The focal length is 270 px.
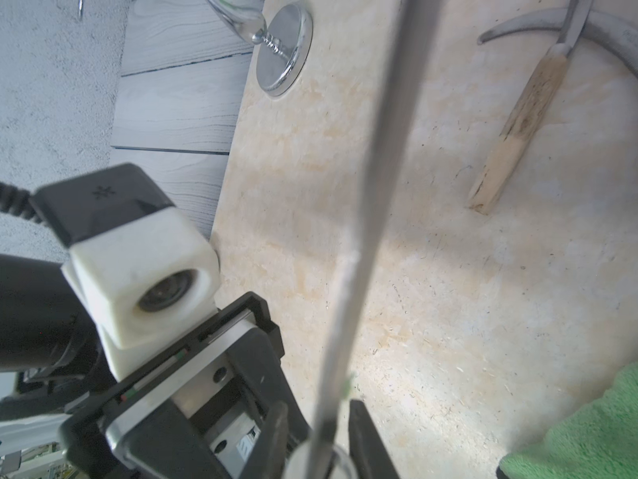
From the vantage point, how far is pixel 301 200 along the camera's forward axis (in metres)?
0.443

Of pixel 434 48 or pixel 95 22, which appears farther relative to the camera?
pixel 95 22

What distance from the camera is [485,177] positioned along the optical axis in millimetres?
237

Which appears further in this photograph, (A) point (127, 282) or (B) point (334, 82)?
(B) point (334, 82)

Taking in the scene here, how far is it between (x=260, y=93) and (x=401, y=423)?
59.6 centimetres

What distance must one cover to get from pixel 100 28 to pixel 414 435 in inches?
30.01

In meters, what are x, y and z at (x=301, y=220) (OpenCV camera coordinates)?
(-0.029, -0.026, 0.437)

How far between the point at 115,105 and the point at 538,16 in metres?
0.655

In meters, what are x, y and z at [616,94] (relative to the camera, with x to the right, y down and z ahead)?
(0.222, -0.100, 0.205)

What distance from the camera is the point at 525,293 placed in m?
0.222

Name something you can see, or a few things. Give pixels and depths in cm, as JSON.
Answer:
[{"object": "plain-handled sickle", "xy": [517, 132], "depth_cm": 22.8}]

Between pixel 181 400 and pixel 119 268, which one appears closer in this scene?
pixel 119 268

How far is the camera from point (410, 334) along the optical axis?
287mm

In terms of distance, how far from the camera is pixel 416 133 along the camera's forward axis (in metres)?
0.315

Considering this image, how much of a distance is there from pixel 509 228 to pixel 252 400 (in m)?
0.244

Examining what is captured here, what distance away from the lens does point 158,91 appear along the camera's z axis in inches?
22.24

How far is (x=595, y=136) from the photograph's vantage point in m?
0.208

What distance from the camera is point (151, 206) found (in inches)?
2.98
